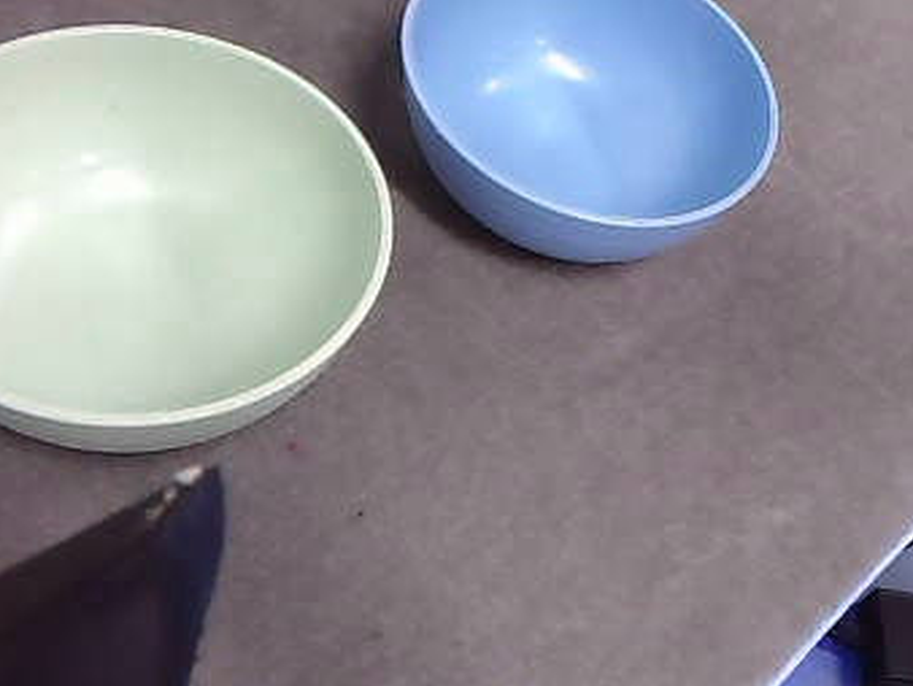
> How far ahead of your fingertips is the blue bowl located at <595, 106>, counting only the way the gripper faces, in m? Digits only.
0.360
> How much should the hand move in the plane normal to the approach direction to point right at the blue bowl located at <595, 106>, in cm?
left 1.8, down 4.1
